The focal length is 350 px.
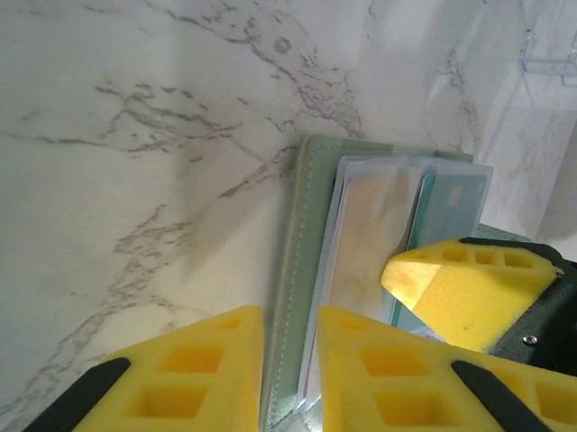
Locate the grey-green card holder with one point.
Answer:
(302, 225)

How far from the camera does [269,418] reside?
0.414 ft

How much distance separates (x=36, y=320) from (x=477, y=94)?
8.87 inches

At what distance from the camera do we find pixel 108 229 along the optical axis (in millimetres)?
71

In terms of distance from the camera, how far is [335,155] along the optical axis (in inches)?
4.51

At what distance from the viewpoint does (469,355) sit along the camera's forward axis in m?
0.065

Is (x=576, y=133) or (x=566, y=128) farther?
(x=576, y=133)

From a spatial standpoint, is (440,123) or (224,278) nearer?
(224,278)

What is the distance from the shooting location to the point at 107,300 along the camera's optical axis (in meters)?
0.074

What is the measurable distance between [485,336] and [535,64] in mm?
238

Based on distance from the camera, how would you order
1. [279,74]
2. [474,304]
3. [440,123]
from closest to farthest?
1. [279,74]
2. [474,304]
3. [440,123]

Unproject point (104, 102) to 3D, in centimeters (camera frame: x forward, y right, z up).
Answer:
(6.4, -3.3, 2.0)

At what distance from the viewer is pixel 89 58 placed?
0.197ft

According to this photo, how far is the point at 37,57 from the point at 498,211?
0.360m

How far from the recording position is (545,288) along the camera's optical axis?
0.424ft

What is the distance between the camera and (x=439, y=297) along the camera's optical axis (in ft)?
0.492

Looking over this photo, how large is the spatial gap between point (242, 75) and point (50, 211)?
50 millimetres

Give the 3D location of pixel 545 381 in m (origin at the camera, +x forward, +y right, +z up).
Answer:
(0.070, 0.052, -0.034)
